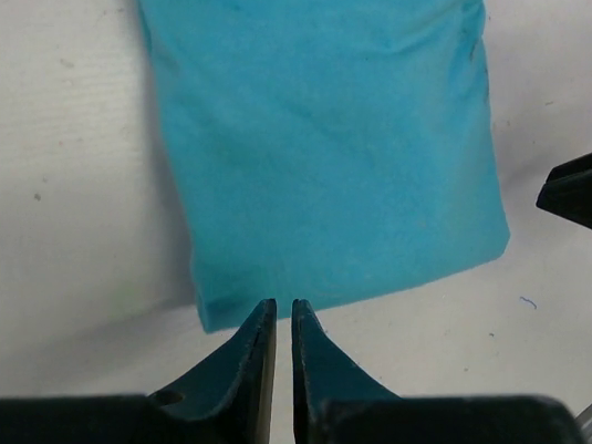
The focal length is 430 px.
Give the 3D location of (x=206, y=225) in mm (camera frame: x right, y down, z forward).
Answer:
(-35, 1, 169)

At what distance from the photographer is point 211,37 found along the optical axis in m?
0.17

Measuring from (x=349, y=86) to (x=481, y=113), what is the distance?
88mm

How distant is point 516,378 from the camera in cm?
31.3

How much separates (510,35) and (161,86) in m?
0.23

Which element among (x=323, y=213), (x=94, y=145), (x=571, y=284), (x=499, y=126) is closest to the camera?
(x=94, y=145)

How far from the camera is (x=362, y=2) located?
0.654ft

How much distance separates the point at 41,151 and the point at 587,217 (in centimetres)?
25.3

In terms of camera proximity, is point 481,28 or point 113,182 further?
point 481,28

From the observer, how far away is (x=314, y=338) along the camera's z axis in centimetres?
10.1

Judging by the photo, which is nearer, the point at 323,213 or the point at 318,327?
the point at 318,327

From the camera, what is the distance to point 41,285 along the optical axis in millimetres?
160

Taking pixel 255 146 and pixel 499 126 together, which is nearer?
pixel 255 146

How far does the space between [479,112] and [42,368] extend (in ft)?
0.78

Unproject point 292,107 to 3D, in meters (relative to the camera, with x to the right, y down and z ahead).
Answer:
(-0.001, -0.049, 0.186)

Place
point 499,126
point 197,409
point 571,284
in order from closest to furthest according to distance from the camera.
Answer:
1. point 197,409
2. point 499,126
3. point 571,284

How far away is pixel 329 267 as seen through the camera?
189mm

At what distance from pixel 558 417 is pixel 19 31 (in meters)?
0.18

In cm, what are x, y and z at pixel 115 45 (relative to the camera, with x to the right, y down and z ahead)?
(-6.8, -6.6, 16.6)

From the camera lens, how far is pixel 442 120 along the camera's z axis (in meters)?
0.21

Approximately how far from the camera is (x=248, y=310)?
175 millimetres

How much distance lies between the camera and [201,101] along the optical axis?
171mm

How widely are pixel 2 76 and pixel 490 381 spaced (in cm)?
32.5
